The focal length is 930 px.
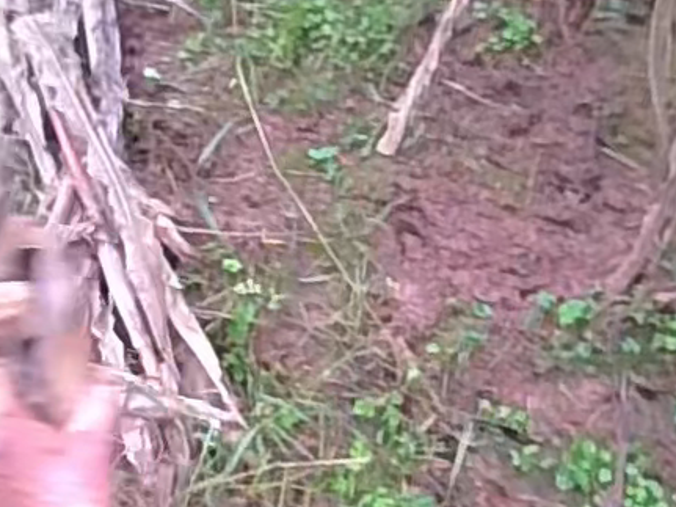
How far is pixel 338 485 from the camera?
1.133 m

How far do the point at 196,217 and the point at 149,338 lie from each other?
23.1cm

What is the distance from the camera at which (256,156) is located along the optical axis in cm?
140.3

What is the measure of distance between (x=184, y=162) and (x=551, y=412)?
2.149 ft

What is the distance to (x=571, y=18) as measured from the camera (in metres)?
1.447

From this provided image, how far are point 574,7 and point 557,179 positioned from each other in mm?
283

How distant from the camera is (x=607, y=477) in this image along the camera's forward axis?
1159 mm

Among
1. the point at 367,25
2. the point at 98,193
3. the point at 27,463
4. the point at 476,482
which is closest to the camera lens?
the point at 27,463

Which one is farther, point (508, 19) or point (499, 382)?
point (508, 19)

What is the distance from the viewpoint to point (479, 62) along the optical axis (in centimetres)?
144.9

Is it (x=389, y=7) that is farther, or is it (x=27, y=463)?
(x=389, y=7)

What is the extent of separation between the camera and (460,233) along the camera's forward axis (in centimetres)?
134.1

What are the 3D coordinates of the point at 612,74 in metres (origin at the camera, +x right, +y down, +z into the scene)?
(0.412, -0.271, 1.440)

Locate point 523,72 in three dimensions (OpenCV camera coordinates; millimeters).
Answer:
(279, -274, 1433)

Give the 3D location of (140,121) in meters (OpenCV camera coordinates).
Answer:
(-0.318, -0.212, 1.468)

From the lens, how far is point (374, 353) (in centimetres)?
123.2

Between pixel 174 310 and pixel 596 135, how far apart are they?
67.0 centimetres

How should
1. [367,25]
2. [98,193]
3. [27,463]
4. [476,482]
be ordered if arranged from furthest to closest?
[367,25] → [98,193] → [476,482] → [27,463]

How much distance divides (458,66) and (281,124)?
291 millimetres

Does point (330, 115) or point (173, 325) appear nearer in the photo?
point (173, 325)

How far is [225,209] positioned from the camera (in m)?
1.393

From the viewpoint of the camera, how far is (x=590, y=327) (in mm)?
1244

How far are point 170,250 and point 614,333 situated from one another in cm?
60.6
